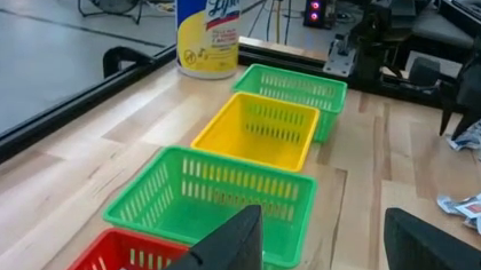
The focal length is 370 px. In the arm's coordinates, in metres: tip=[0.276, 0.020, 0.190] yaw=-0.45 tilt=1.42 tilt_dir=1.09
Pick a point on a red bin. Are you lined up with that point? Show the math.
Red bin: pixel (109, 269)
Going straight down, the gripper lands: below the picture
Error right in the picture ~ -0.120 m
Error up in the picture ~ 0.106 m
Picture right, in the arm's axes = (cos(yaw), sin(yaw)) = (cos(-0.45), sin(-0.45)) = (0.900, -0.435)
Picture up, in the arm's axes = (-sin(yaw), cos(yaw)) = (0.435, 0.900)
Move = error right * picture right + error up * picture up = -0.120 * (0.900, -0.435) + 0.106 * (0.435, 0.900) = (-0.062, 0.148) m
Goal = tip + move = (0.276, 0.020) + (-0.062, 0.148) = (0.214, 0.168) m
Length of the move = sqrt((-0.062)**2 + 0.148**2) = 0.160 m
Lined up (within 0.02 m)? 0.160 >= 0.02, so no
